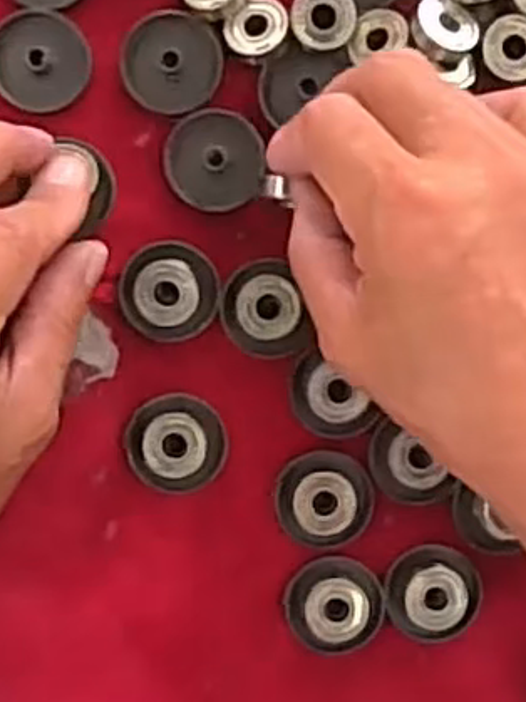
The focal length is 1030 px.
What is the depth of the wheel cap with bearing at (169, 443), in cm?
34.8
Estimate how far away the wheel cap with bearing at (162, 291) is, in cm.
34.5
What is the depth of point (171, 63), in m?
0.342
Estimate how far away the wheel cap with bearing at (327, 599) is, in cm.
35.2
